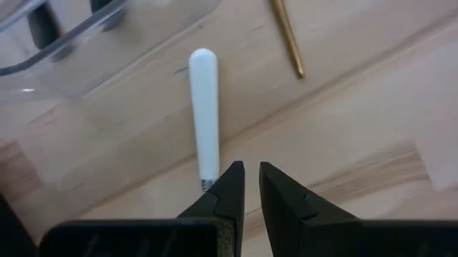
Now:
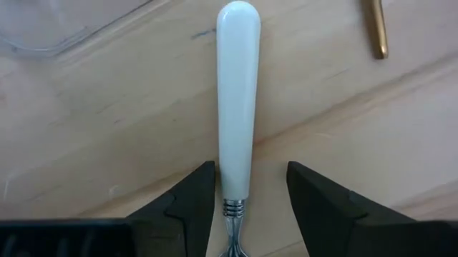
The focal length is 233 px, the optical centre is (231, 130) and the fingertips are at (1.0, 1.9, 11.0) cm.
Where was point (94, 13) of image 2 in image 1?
[109, 63]
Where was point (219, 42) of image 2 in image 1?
[191, 76]
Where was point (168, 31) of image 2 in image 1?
[158, 70]
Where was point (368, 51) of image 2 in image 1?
[293, 73]
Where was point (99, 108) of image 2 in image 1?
[116, 123]
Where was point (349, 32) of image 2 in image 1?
[277, 62]
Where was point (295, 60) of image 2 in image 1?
[243, 83]
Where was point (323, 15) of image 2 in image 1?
[259, 52]
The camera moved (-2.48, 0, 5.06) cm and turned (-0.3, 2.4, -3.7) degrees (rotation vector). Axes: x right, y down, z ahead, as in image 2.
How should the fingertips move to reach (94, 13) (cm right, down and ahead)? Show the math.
Same point in image 1: (109, 63)
Lens distortion: small
With the camera's turn undone = (109, 63) rotated by (0.3, -2.4, 3.7) degrees = (101, 52)
Disparity in y = 52 − 13 = 39 px
Pixels from centre = 52 − 130 = -78 px
Depth = (focal length × move down − pixels from centre × move ahead) / disparity = (233 × 0 − (-78) × 5.06) / 39 = (0 − (-394.68)) / 39 = 394.68 / 39 = 10.1 cm
Right of the camera = (x − centre x) × depth / focal length = (94 − 231) × 10.1 / 233 = -5.9 cm
Down from the camera = (y − centre y) × depth / focal length = (13 − 130) × 10.1 / 233 = -5.1 cm
Offset = (right, down, depth) − fingertips = (-5.9, -5.1, 10.1) − (1.0, 1.9, 11.0) = (-6.9, -7.0, -0.9) cm
Between the fingers? no
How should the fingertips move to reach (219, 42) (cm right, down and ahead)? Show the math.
Same point in image 1: (191, 76)
Lens distortion: small
With the camera's turn undone = (191, 76) rotated by (0.3, -2.4, 3.7) degrees = (184, 71)
Disparity in x = 184 − 219 = -35 px
Pixels from centre = 184 − 231 = -47 px
Depth = (focal length × move right − pixels from centre × move ahead) / disparity = (233 × (-2.48) − (-47) × 5.06) / (-35) = (-577.84 − (-237.82)) / (-35) = -340.02 / (-35) = 9.7 cm
Right of the camera = (x − centre x) × depth / focal length = (219 − 231) × 9.7 / 233 = -0.5 cm
Down from the camera = (y − centre y) × depth / focal length = (42 − 130) × 9.7 / 233 = -3.7 cm
Offset = (right, down, depth) − fingertips = (-0.5, -3.7, 9.7) − (1.0, 1.9, 11.0) = (-1.5, -5.6, -1.3) cm
Between the fingers? no
